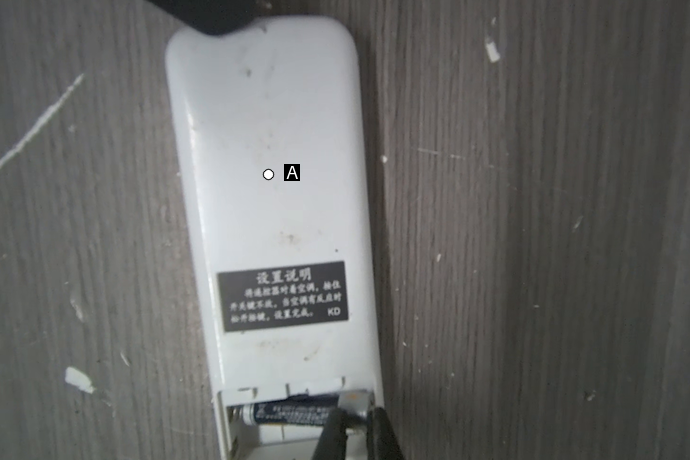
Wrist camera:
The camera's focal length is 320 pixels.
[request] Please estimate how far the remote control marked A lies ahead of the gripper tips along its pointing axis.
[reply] Close to 2.6 centimetres.
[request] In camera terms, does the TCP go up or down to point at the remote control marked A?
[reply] Up, toward the remote control marked A.
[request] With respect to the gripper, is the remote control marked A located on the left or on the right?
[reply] The remote control marked A? left.
